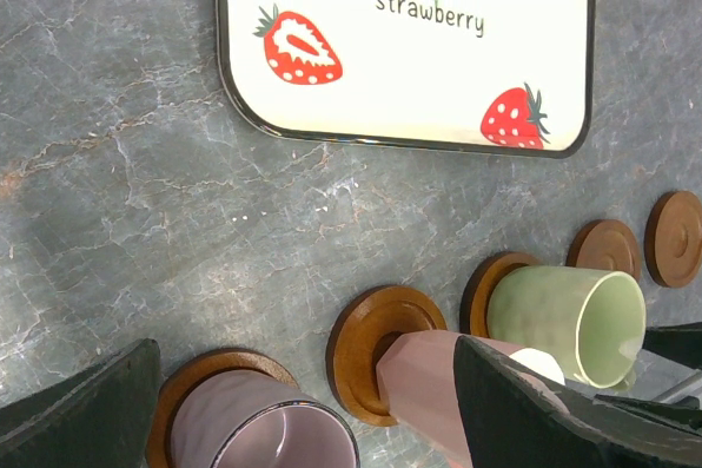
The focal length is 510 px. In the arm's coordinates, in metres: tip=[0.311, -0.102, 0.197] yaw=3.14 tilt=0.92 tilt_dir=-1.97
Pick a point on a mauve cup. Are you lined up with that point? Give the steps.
Mauve cup: at (263, 445)
Where the gripper would land, going straight down: (170, 299)
Offset right in the picture ~ 0.057 m
Offset up in the picture ~ -0.100 m
Picture right, in the arm's axes = (cos(yaw), sin(yaw)) = (cos(3.14), sin(3.14)) = (-1.000, 0.002)
Picture up, in the arm's axes = (-sin(yaw), cos(yaw)) = (-0.002, -1.000)
Move = offset right * picture right + offset up * picture up = 0.057 * (-1.000, 0.002) + (-0.100) * (-0.002, -1.000) = (-0.057, 0.100) m
Target = tip + move = (0.311, -0.102) + (-0.057, 0.100) = (0.254, -0.002) m
Length of the move = sqrt((-0.057)**2 + 0.100**2) = 0.115 m
Lined up (within 0.02 m)? 0.115 >= 0.02, so no
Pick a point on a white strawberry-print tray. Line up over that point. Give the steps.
White strawberry-print tray: at (429, 73)
Where the gripper would land, going straight down: (170, 299)
Offset right in the picture ~ 0.199 m
Offset up in the picture ~ 0.166 m
Picture right, in the arm's axes = (cos(yaw), sin(yaw)) = (cos(3.14), sin(3.14)) = (-1.000, 0.002)
Picture up, in the arm's axes = (-sin(yaw), cos(yaw)) = (-0.002, -1.000)
Move = offset right * picture right + offset up * picture up = 0.199 * (-1.000, 0.002) + 0.166 * (-0.002, -1.000) = (-0.199, -0.166) m
Target = tip + move = (0.311, -0.102) + (-0.199, -0.166) = (0.112, -0.268) m
Length of the move = sqrt((-0.199)**2 + (-0.166)**2) = 0.259 m
Lined up to begin with (within 0.02 m)? 0.259 >= 0.02, so no
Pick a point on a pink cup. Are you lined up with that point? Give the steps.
Pink cup: at (415, 374)
Where the gripper would land, going straight down: (170, 299)
Offset right in the picture ~ 0.141 m
Offset up in the picture ~ -0.050 m
Picture right, in the arm's axes = (cos(yaw), sin(yaw)) = (cos(3.14), sin(3.14)) = (-1.000, 0.002)
Picture up, in the arm's axes = (-sin(yaw), cos(yaw)) = (-0.002, -1.000)
Move = offset right * picture right + offset up * picture up = 0.141 * (-1.000, 0.002) + (-0.050) * (-0.002, -1.000) = (-0.141, 0.050) m
Target = tip + move = (0.311, -0.102) + (-0.141, 0.050) = (0.170, -0.052) m
Length of the move = sqrt((-0.141)**2 + 0.050**2) = 0.150 m
Lined up (within 0.02 m)? 0.150 >= 0.02, so no
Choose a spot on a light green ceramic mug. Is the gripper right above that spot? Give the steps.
Light green ceramic mug: at (568, 311)
Where the gripper would land, going straight down: (170, 299)
Offset right in the picture ~ 0.260 m
Offset up in the picture ~ -0.015 m
Picture right, in the arm's axes = (cos(yaw), sin(yaw)) = (cos(3.14), sin(3.14)) = (-1.000, 0.002)
Picture up, in the arm's axes = (-sin(yaw), cos(yaw)) = (-0.002, -1.000)
Move = offset right * picture right + offset up * picture up = 0.260 * (-1.000, 0.002) + (-0.015) * (-0.002, -1.000) = (-0.260, 0.016) m
Target = tip + move = (0.311, -0.102) + (-0.260, 0.016) = (0.051, -0.086) m
Length of the move = sqrt((-0.260)**2 + 0.016**2) = 0.260 m
Lined up (within 0.02 m)? 0.260 >= 0.02, so no
